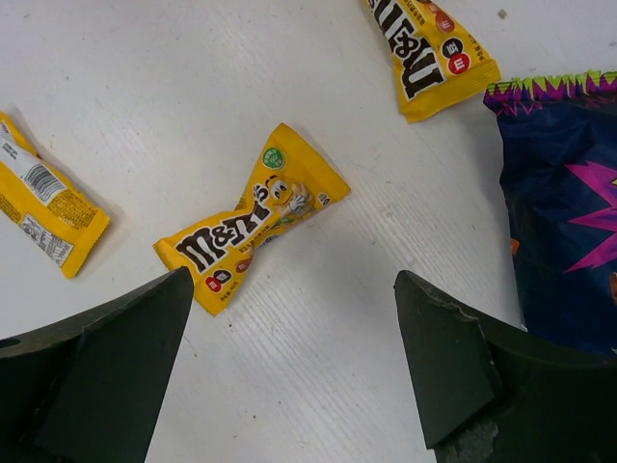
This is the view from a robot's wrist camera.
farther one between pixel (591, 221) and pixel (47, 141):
Pixel (47, 141).
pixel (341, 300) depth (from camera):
270 millimeters.
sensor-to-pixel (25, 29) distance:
313 millimeters.
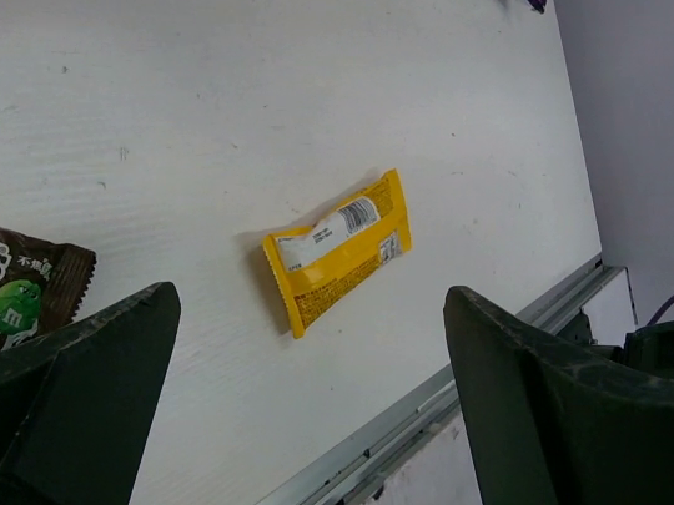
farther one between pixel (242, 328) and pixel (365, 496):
Pixel (365, 496).
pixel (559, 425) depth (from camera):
77 millimeters.
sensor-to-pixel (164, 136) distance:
254 millimeters.
